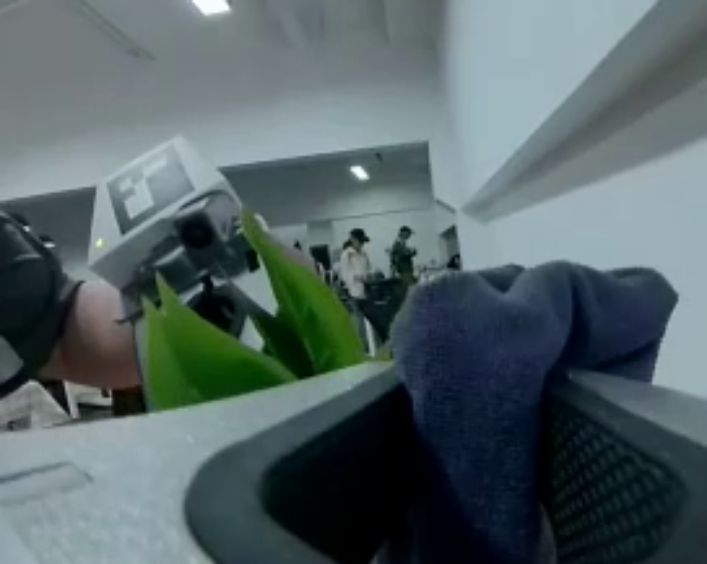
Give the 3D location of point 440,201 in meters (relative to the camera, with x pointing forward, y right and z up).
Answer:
(3.082, 0.683, 0.636)

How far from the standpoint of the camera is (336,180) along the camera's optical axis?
5016mm

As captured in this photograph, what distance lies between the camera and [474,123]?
169.5 centimetres

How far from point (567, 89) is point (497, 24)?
58.3 centimetres

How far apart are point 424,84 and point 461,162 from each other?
1.011 metres

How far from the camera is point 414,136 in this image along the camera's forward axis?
118.47 inches

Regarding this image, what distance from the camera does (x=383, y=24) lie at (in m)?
2.902

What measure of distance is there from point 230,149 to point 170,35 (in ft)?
3.899

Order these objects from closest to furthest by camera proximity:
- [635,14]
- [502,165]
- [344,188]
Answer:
[635,14] → [502,165] → [344,188]

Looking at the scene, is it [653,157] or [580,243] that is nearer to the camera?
[653,157]

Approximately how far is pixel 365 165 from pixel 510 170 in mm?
3758

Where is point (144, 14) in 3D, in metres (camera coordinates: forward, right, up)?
(2.772, -1.880, 2.016)

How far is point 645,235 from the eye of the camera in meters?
0.701

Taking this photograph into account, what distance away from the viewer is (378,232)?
494.0cm

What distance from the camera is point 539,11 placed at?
656 mm

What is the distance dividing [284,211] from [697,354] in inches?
195.02

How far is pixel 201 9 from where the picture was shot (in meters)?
2.100

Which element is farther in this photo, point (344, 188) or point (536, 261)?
point (344, 188)

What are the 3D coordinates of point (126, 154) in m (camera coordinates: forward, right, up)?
(3.620, -2.221, 1.073)

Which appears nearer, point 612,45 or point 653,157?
point 612,45

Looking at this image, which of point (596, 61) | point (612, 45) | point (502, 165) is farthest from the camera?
point (502, 165)

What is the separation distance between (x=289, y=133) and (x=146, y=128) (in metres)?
1.472

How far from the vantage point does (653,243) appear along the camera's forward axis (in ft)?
2.210
